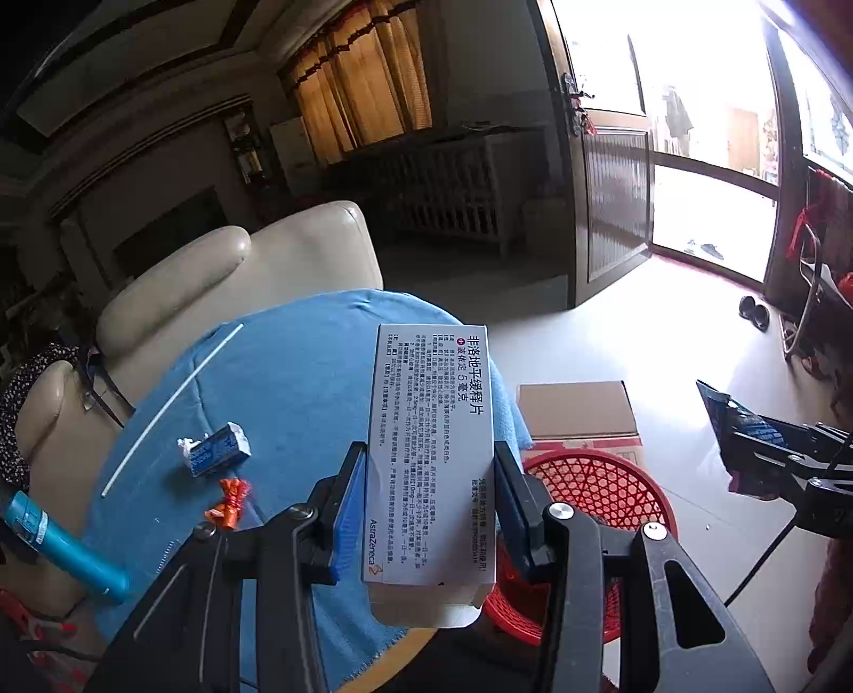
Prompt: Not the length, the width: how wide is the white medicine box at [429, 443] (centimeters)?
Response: 4.1 cm.

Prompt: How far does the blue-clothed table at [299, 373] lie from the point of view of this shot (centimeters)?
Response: 52.8 cm.

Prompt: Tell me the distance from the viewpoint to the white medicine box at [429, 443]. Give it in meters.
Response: 0.110 m.

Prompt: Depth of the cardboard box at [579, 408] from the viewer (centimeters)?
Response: 55.4 cm.

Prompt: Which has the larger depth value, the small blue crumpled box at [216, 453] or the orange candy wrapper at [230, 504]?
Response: The small blue crumpled box.

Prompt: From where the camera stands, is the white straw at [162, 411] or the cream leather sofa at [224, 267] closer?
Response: The white straw.

